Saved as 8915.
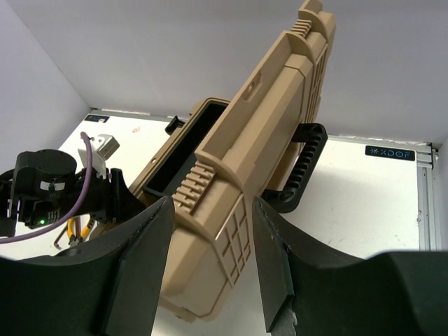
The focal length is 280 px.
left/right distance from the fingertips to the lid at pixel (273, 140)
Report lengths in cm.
right: 5.8
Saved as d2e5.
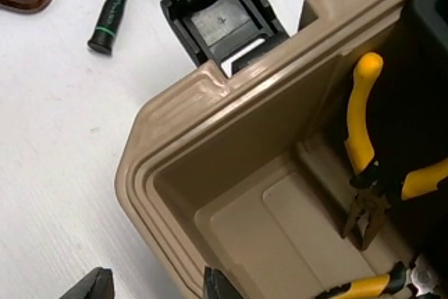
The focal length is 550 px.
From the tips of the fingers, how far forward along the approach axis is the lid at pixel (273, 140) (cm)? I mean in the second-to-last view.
13.2
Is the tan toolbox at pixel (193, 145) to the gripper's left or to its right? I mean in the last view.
right
